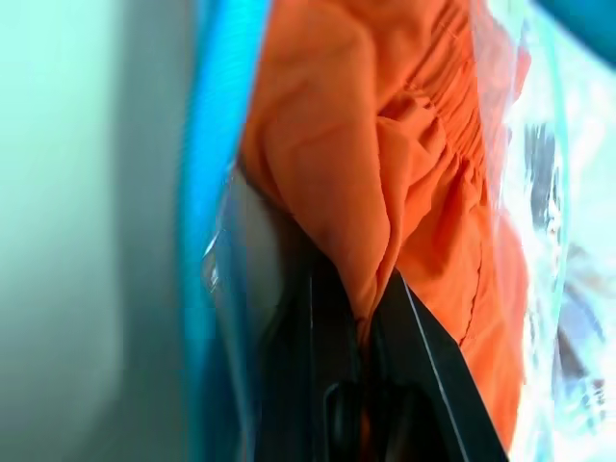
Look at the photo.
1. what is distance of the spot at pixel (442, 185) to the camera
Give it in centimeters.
About 11.0 cm
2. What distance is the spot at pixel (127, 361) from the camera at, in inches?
About 2.7 in
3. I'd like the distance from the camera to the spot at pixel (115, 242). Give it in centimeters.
About 6.7 cm
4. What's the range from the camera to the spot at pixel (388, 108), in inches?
About 3.8 in
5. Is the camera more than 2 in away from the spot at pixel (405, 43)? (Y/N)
Y
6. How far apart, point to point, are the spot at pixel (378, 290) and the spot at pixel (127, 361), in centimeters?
About 4.7 cm
